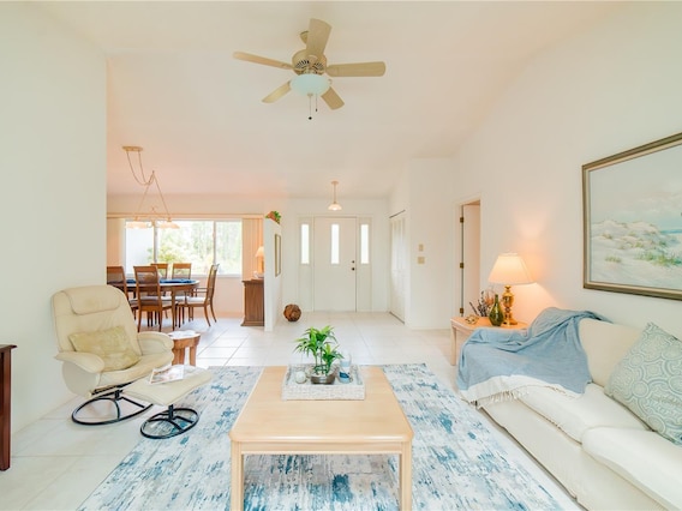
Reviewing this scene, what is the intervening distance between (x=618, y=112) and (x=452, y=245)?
2.93 m

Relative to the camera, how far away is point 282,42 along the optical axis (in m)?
2.91

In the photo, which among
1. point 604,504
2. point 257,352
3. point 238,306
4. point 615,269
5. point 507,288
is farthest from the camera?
point 238,306

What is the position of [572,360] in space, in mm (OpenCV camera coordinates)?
(1569, 717, 2382)

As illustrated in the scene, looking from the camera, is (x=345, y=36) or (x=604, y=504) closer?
(x=604, y=504)

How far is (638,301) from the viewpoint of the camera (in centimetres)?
236

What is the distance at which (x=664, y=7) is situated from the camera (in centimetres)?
219

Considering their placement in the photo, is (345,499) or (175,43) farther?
(175,43)

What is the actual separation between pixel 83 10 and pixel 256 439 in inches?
126

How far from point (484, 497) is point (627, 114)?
2622mm

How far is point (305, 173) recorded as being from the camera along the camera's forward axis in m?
5.68

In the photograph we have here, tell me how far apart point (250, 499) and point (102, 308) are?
1887mm

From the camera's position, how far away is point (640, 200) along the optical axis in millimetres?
2332

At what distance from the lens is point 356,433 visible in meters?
1.55

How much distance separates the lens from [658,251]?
87.2 inches

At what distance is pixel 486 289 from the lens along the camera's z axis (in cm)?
436

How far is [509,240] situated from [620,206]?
1.36 m

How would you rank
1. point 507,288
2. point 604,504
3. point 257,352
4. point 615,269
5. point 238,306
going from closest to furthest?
1. point 604,504
2. point 615,269
3. point 507,288
4. point 257,352
5. point 238,306

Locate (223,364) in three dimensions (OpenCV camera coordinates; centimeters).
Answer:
(-130, 120, 366)

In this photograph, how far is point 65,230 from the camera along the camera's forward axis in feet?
8.47

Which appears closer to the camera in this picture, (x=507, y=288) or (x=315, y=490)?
(x=315, y=490)

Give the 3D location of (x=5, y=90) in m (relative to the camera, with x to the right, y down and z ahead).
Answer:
(-2.16, -1.06, 2.07)

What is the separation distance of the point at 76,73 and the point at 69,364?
228cm
